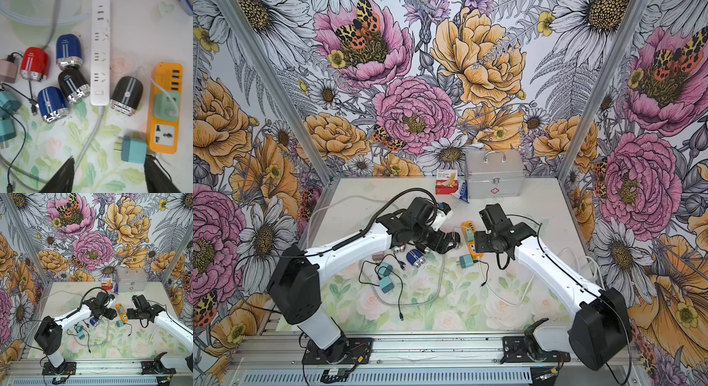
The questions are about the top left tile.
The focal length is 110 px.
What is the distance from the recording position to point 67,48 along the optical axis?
24.1cm

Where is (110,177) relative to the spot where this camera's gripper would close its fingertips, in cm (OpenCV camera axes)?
(1.8, 10.9, 13.4)

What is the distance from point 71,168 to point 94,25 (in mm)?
247

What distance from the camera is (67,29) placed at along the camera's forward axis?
0.280m

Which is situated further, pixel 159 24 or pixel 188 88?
pixel 159 24

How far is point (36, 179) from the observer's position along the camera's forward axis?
0.857 feet

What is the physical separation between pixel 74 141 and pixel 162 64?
241 millimetres

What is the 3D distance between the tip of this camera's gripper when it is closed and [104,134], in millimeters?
147

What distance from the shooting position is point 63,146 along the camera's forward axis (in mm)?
255

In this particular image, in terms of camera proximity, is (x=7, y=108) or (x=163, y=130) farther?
(x=7, y=108)

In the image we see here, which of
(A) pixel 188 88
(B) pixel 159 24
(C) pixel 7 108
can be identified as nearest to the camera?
(A) pixel 188 88

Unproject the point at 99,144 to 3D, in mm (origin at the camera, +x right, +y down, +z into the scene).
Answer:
(7, 100, 238)

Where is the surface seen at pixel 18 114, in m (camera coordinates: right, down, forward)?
(-0.189, 0.041, 0.288)

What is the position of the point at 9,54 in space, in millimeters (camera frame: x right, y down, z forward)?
(-219, -99, 310)

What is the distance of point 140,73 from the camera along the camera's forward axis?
0.233m

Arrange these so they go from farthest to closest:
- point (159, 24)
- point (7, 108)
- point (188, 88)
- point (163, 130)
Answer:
point (7, 108), point (159, 24), point (188, 88), point (163, 130)

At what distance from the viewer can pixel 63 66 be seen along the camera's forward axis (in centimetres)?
24.2

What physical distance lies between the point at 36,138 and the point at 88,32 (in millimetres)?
266

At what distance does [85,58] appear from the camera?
0.866 feet

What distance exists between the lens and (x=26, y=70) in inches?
10.06

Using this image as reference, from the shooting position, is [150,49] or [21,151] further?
[21,151]

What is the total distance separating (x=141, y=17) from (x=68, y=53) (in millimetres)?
184

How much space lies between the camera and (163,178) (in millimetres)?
62

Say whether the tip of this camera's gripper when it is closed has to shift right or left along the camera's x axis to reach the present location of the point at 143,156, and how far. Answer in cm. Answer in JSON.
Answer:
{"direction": "right", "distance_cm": 7.8}

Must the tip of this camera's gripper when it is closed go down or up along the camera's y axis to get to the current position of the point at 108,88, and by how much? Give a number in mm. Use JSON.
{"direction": "up", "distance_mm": 70}

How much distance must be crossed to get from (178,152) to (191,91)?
122 mm

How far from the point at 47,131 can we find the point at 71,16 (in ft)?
0.866
